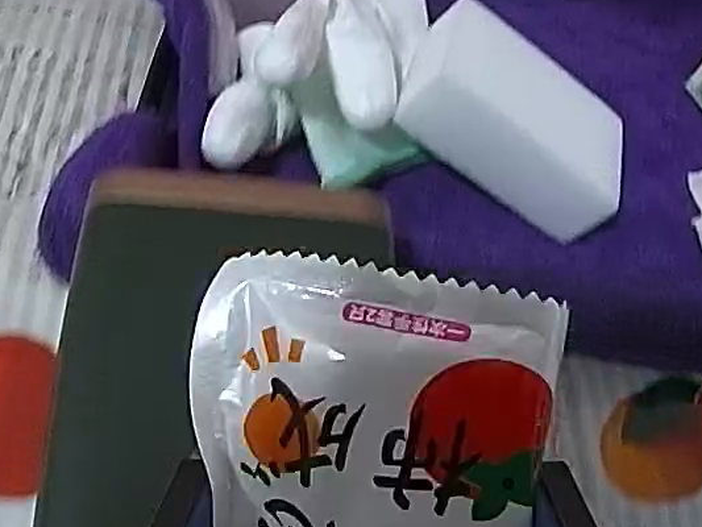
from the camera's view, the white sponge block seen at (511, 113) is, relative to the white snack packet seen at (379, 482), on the right.
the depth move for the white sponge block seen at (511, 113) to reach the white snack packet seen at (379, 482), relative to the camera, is closer
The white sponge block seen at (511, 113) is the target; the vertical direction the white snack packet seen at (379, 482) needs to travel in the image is up.
